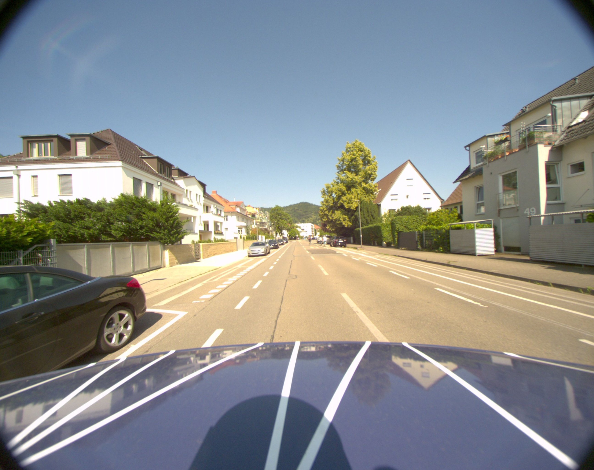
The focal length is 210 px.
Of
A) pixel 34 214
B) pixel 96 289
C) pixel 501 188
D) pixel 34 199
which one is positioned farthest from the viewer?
pixel 34 199

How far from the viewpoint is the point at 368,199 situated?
35.5 meters

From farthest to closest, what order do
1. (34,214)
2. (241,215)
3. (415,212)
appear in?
(241,215), (415,212), (34,214)

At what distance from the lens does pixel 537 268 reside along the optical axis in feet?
28.6

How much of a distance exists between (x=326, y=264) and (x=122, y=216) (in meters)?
11.6

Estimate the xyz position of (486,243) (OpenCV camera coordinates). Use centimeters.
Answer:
(1078, 36, 1196)

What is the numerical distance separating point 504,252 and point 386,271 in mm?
10415

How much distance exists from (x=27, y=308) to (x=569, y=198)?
67.8ft

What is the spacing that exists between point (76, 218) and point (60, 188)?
917 cm

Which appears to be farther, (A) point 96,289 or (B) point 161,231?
(B) point 161,231

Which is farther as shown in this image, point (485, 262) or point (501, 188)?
point (501, 188)

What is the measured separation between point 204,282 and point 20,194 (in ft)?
66.1

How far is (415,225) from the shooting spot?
68.3 ft

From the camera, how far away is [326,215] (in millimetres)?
39548

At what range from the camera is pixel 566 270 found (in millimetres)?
8031

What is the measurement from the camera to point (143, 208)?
11.7 metres

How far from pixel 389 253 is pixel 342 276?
12.2m

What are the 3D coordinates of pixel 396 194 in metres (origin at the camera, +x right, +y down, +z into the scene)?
(18.61, -8.17, 39.37)

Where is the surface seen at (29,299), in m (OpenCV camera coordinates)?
(-3.16, 0.73, 2.46)

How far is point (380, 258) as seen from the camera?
15.4 meters

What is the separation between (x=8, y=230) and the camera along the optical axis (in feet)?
19.4

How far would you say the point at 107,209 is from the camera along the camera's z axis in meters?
11.3

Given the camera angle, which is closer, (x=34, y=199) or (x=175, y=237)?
(x=175, y=237)
